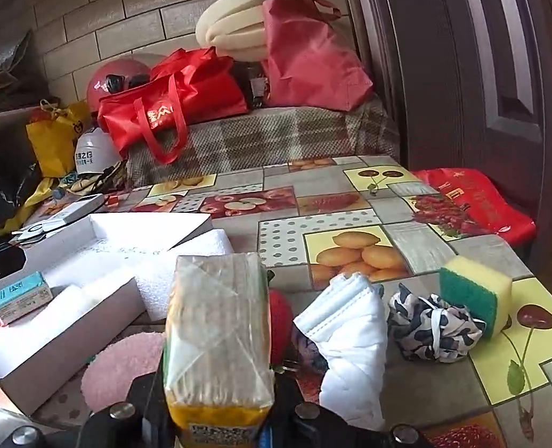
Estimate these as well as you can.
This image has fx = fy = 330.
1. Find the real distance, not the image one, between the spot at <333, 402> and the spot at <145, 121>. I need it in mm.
839 mm
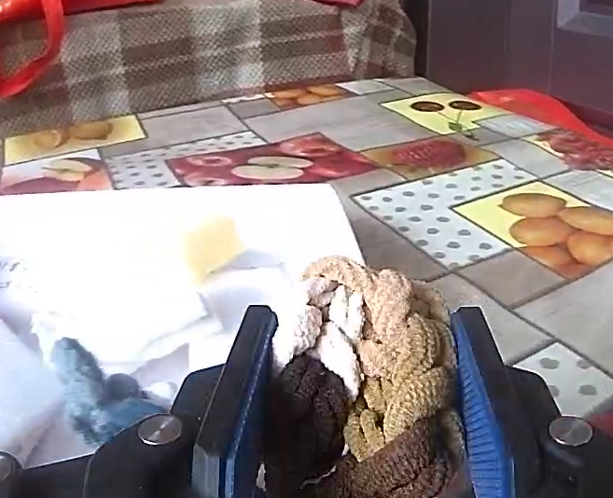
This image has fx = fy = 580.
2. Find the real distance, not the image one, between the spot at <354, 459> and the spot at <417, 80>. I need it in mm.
724 mm
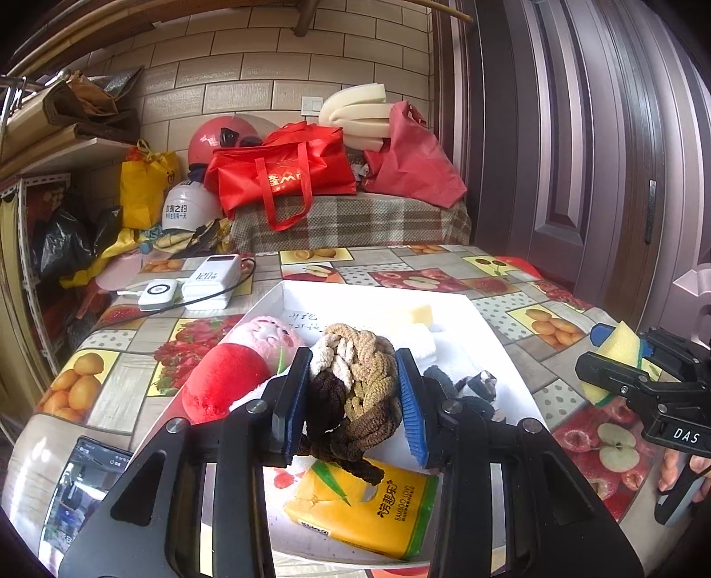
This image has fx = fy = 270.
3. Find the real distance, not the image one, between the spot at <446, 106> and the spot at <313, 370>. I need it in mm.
1120 mm
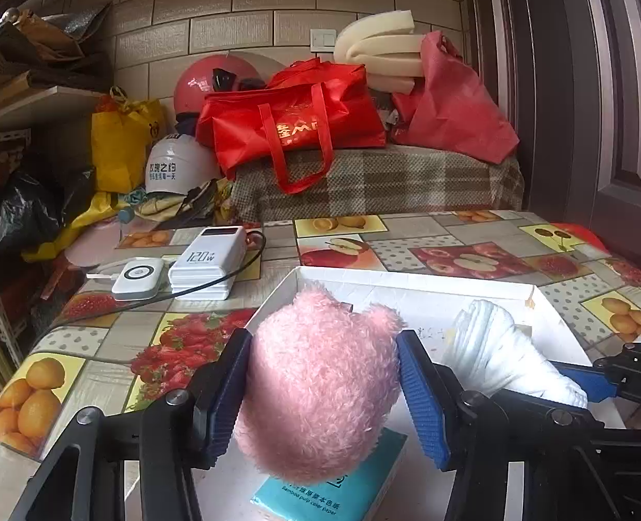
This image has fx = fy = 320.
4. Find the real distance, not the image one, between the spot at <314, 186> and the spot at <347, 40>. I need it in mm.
397 mm
